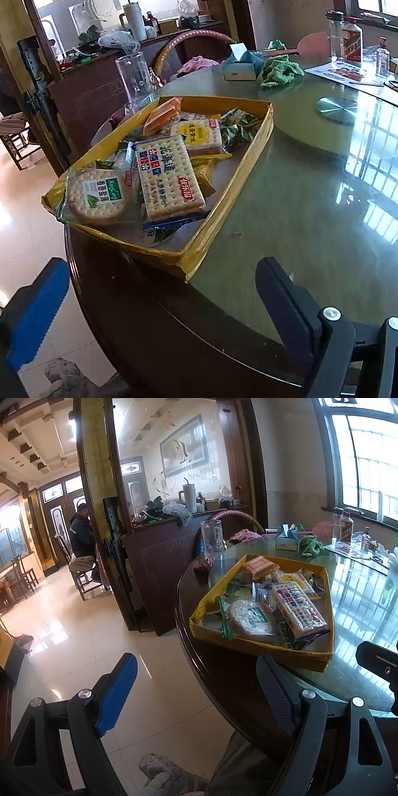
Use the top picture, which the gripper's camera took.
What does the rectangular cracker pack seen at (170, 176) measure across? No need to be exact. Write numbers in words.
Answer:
six centimetres
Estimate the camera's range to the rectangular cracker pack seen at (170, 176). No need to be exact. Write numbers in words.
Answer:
twenty-six centimetres
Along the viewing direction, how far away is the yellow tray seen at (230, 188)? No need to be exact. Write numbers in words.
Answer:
twenty-five centimetres
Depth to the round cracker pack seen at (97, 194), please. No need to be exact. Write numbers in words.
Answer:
twenty-eight centimetres
